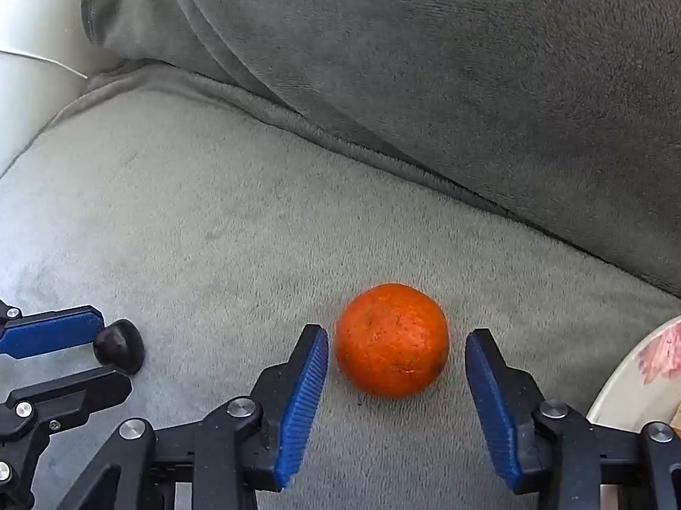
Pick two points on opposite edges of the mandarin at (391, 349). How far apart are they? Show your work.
Real span ~ 4.0 cm
Edge pixels: (391, 282), (391, 398)
Span in pixels = 398 - 282 = 116 px
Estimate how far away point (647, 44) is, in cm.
8.4
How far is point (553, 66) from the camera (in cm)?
10.9
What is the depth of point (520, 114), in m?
0.14
